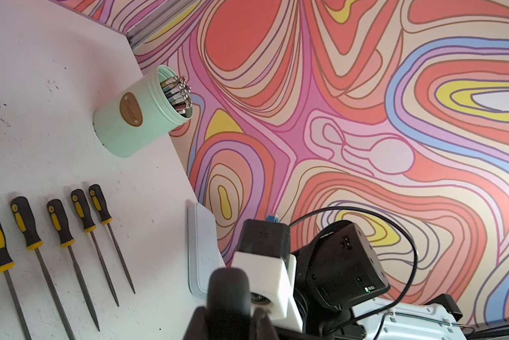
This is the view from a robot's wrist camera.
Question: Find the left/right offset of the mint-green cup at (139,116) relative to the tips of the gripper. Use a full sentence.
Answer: The lateral move that lines the hand up with the mint-green cup at (139,116) is 0.152 m left.

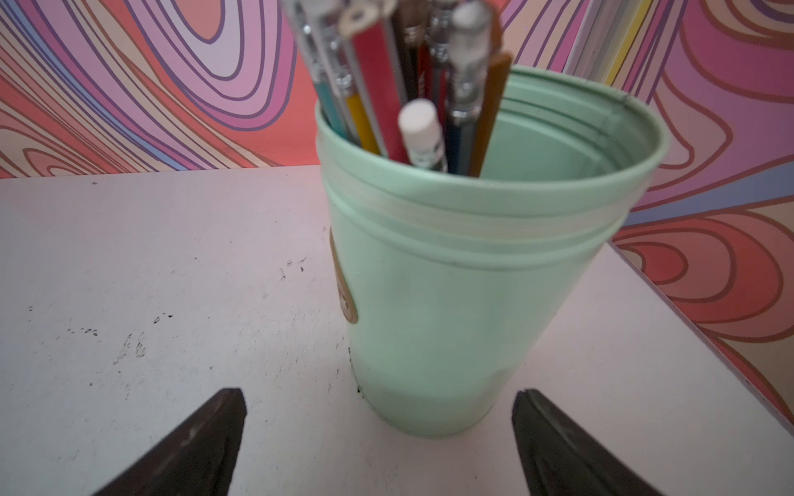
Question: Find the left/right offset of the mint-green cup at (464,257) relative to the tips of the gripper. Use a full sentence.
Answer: The lateral move that lines the hand up with the mint-green cup at (464,257) is 0.020 m right.

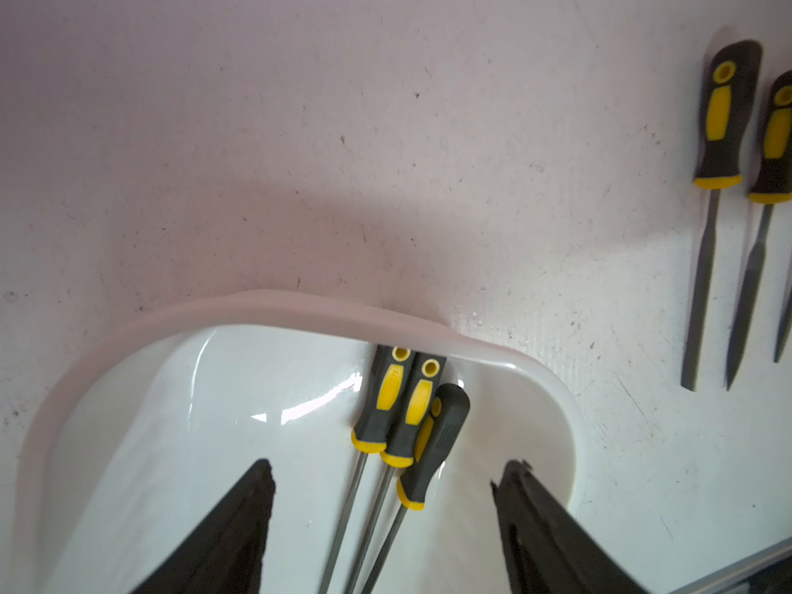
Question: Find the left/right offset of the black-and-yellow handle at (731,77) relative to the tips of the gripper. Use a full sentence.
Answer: The lateral move that lines the hand up with the black-and-yellow handle at (731,77) is 0.164 m right.

